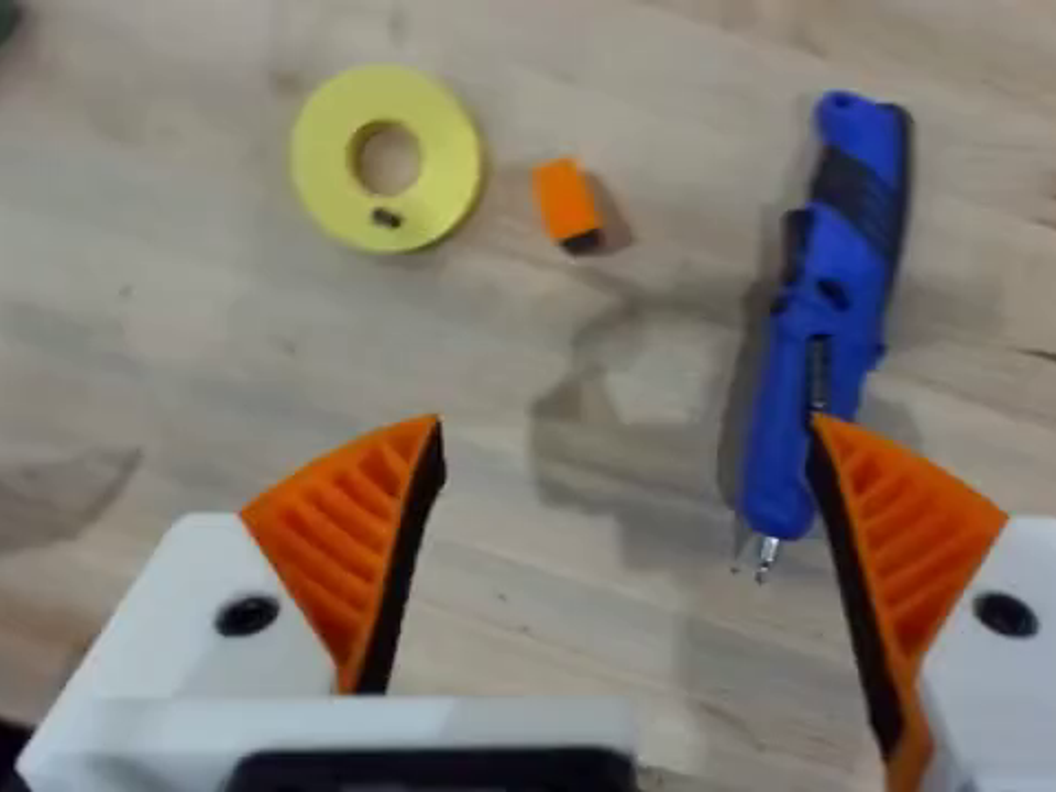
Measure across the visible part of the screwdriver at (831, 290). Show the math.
Physical span ≈ 20.3 cm
Edge pixels: (761, 538), (885, 104)
Span in the image = √((885 - 761)² + (538 - 104)²) = 451 px
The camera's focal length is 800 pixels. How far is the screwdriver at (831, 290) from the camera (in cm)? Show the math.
Distance = focal length × physical span / span in the image = 800 × 20.3 / 451 = 36.0 cm
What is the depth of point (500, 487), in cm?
41.1
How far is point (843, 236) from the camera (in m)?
0.357
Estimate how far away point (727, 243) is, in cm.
39.6
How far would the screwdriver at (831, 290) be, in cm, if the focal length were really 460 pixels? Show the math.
Distance = focal length × physical span / span in the image = 460 × 20.3 / 451 = 20.7 cm
